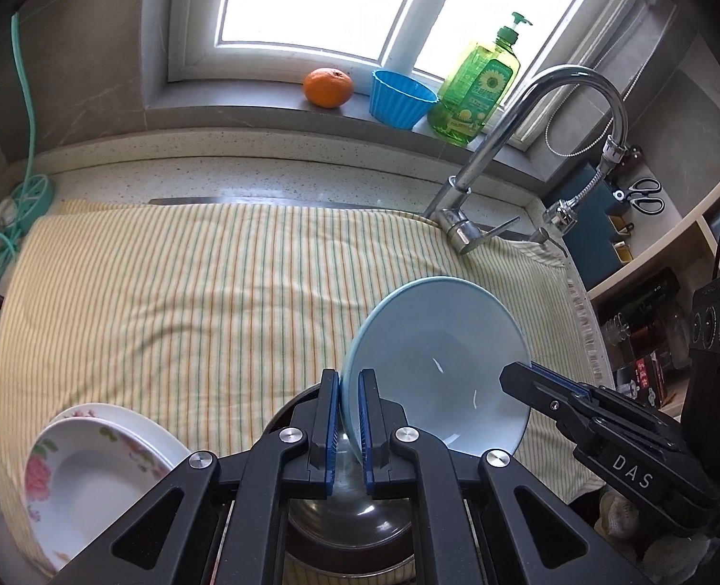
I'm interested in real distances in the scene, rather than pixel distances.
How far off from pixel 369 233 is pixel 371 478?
0.311 meters

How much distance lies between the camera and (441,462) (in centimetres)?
6.4

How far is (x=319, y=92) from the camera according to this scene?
347 millimetres

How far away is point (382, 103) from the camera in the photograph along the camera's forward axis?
379mm

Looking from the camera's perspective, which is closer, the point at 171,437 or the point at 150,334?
the point at 171,437

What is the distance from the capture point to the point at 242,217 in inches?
12.02

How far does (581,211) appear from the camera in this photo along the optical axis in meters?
0.493

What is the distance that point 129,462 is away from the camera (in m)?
0.131

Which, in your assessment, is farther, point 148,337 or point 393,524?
point 148,337

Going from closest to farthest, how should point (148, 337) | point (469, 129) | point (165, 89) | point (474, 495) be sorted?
point (474, 495) → point (148, 337) → point (165, 89) → point (469, 129)

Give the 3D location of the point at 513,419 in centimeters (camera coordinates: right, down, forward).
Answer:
(8.7, 7.1, 13.9)

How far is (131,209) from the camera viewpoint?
264mm

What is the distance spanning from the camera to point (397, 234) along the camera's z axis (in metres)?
0.364

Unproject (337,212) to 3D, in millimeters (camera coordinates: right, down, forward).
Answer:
(-28, -97, 351)

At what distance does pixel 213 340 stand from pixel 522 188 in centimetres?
66.2

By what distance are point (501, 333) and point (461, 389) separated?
3.9 cm

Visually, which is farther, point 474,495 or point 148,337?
point 148,337

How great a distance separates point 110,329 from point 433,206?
41.0 cm

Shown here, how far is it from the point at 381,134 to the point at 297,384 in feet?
1.282

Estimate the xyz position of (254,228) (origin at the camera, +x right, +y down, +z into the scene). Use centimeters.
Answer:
(-11.5, -7.1, 30.3)

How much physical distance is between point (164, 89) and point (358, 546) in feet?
2.017

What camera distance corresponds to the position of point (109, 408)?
149 millimetres

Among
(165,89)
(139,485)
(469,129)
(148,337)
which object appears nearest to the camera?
(139,485)
